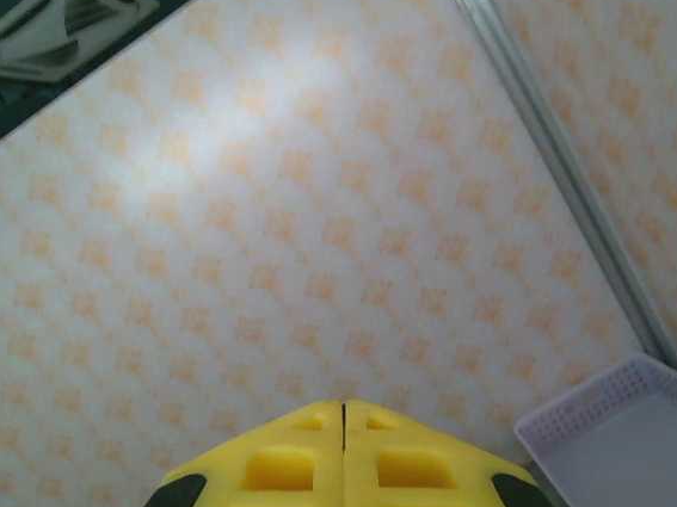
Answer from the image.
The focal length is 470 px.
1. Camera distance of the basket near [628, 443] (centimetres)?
73.1 centimetres from the camera.
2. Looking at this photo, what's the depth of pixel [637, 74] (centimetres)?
Around 45.2 centimetres.
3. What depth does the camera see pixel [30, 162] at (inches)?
28.8 inches.
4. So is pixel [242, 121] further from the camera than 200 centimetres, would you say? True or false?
false
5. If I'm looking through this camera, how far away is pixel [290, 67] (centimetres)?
About 69.0 centimetres.
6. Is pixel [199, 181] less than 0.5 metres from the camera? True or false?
false
